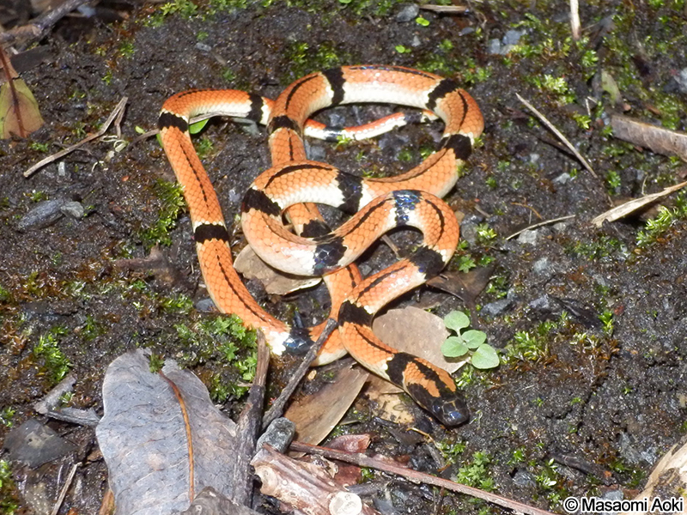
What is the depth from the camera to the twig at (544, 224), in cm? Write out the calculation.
Opposite edges: (504, 238), (574, 214)
Actual span parallel to the image plane ≈ 2.0 cm
Span in the image = √((574 - 504)² + (238 - 214)²) = 74 px
Focal length ≈ 1510 px
Depth = focal length · actual span / span in the image = 1510 · 2.0 / 74 = 40.8 cm
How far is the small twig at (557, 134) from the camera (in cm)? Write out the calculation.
Opposite edges: (516, 92), (597, 175)
Actual span parallel to the image plane ≈ 3.2 cm
Span in the image = √((597 - 516)² + (175 - 92)²) = 116 px
Depth = focal length · actual span / span in the image = 1510 · 3.2 / 116 = 41.7 cm
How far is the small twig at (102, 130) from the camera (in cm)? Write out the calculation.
Opposite edges: (24, 177), (127, 99)
Actual span parallel to the image plane ≈ 3.6 cm
Span in the image = √((127 - 24)² + (177 - 99)²) = 129 px
Depth = focal length · actual span / span in the image = 1510 · 3.6 / 129 = 42.1 cm
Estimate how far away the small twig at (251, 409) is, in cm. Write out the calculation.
Opposite edges: (261, 333), (239, 504)
Actual span parallel to the image plane ≈ 4.2 cm
Span in the image = √((261 - 239)² + (504 - 333)²) = 172 px
Depth = focal length · actual span / span in the image = 1510 · 4.2 / 172 = 36.9 cm
